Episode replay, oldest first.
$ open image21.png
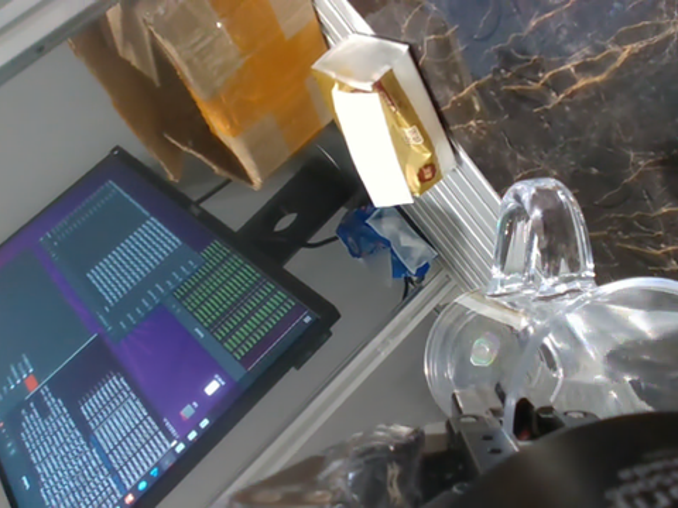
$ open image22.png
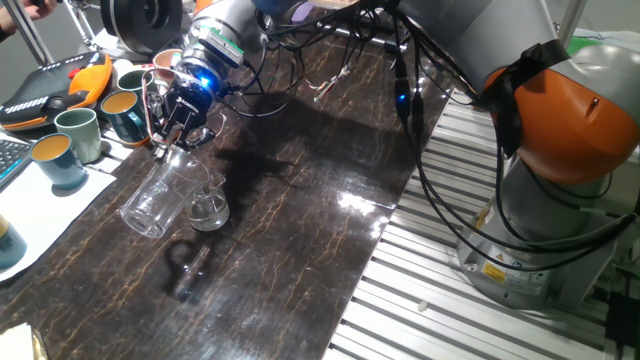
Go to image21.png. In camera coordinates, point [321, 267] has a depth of 87.2 centimeters.
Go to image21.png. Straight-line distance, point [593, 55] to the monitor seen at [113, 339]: 54.1 centimeters.
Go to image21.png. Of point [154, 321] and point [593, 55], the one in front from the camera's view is point [593, 55].
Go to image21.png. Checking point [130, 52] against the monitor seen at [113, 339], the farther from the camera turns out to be the monitor seen at [113, 339].
